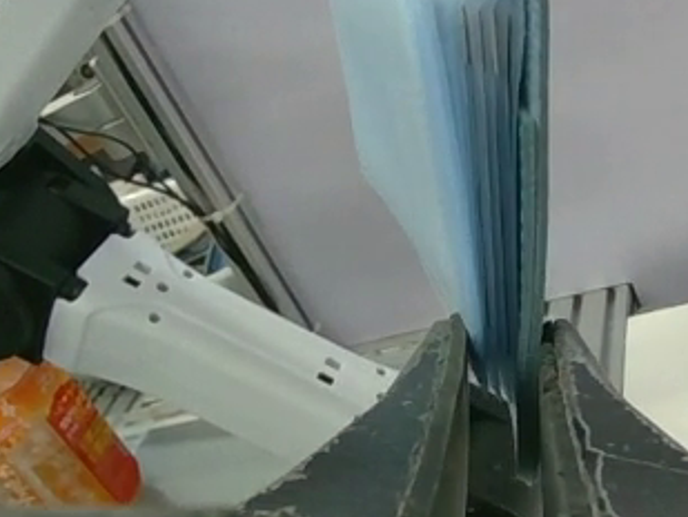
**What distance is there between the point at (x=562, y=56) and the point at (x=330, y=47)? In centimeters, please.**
17.4 cm

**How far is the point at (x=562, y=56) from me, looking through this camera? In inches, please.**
26.9 in

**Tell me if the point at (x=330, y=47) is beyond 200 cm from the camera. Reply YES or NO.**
NO

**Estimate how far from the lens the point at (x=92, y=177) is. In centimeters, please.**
51.0 cm

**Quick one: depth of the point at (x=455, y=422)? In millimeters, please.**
104 mm

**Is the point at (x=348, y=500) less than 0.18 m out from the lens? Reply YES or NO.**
YES

